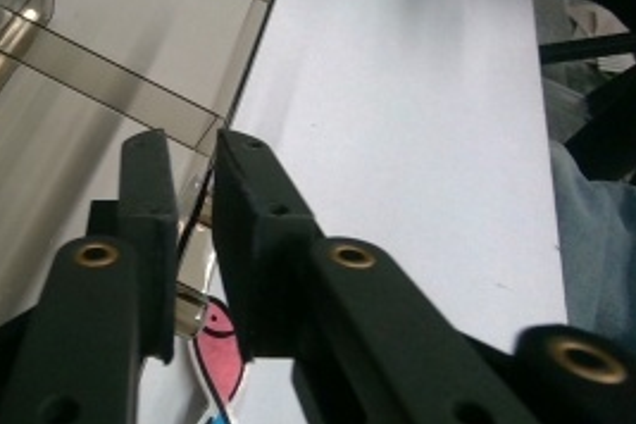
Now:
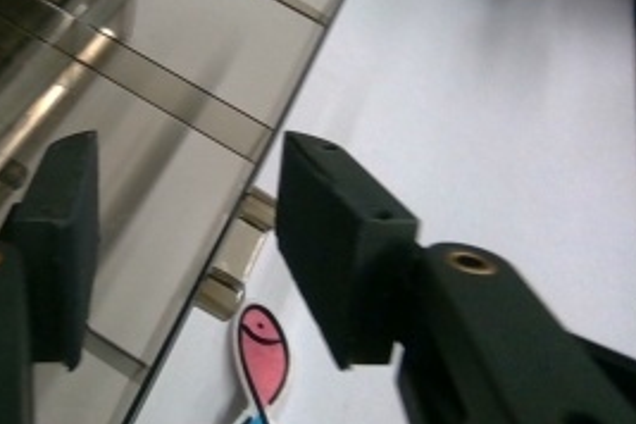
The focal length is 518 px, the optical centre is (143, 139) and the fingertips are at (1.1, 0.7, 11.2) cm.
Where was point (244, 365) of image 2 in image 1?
[200, 362]
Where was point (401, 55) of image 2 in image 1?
[330, 27]
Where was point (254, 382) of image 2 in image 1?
[212, 379]
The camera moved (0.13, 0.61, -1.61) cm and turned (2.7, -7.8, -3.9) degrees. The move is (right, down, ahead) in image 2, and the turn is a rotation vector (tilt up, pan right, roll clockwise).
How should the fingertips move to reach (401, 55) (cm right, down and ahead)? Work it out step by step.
Match in image 1: (330, 27)
Lens distortion: small
With the camera's turn undone = (330, 27) rotated by (-2.7, 7.8, 3.9) degrees = (419, 62)
Shift in x = 419 − 401 = 18 px
Pixels from centre = 419 − 143 = 276 px
Depth = (focal length × move right − pixels from centre × move ahead) ÷ shift = (518 × 0.13 − 276 × (-1.61)) ÷ 18 = (67.34 − (-444.36)) ÷ 18 = 511.7 ÷ 18 = 28.4 cm
Right of the camera ≈ 14.3 cm
Down from the camera ≈ -4.6 cm
Offset = (right, down, depth) − fingertips = (14.3, -4.6, 28.4) − (1.1, 0.7, 11.2) = (13.2, -5.3, 17.2) cm
Between the fingers? no
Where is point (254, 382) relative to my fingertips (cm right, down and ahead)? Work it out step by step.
Match in image 1: (212, 379)
Lens distortion: small
With the camera's turn undone = (212, 379) rotated by (-2.7, 7.8, 3.9) degrees = (270, 423)
Shift in y = 423 − 382 = 41 px
Pixels from centre = 423 − 139 = 284 px
Depth = (focal length × move down − pixels from centre × move ahead) ÷ shift = (518 × 0.61 − 284 × (-1.61)) ÷ 41 = (315.98 − (-457.24)) ÷ 41 = 773.22 ÷ 41 = 18.9 cm
Right of the camera = (x − centre x) × depth ÷ focal length = (254 − 143) × 18.9 ÷ 518 = 4.0 cm
Down from the camera = (y − centre y) × depth ÷ focal length = (382 − 139) × 18.9 ÷ 518 = 8.9 cm
Offset = (right, down, depth) − fingertips = (4.0, 8.9, 18.9) − (1.1, 0.7, 11.2) = (2.9, 8.2, 7.7) cm
Between the fingers? no
